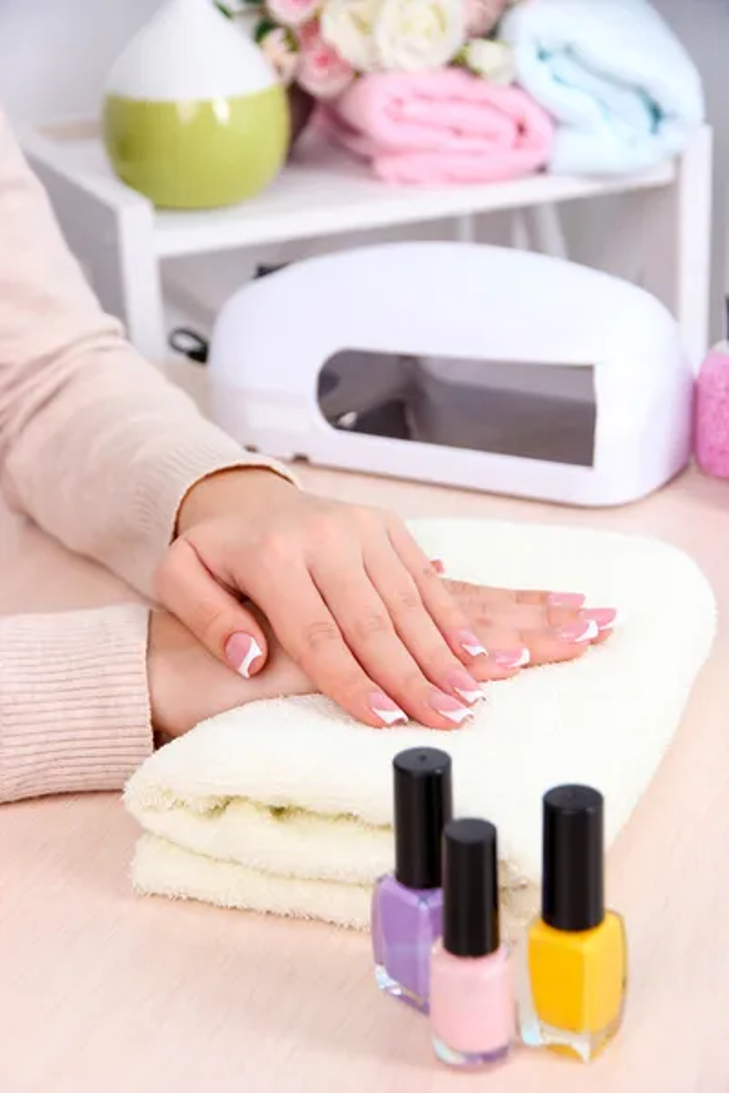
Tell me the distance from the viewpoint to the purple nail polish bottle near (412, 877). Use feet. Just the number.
2.6

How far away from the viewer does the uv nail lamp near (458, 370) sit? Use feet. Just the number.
4.0

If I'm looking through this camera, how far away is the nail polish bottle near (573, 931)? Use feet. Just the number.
2.5

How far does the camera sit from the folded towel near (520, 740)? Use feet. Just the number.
2.9

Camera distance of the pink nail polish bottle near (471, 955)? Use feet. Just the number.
2.5

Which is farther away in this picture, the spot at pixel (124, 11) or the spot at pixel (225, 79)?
spot at pixel (124, 11)

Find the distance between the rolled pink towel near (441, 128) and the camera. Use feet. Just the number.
5.5

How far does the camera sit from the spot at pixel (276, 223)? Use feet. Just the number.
5.2

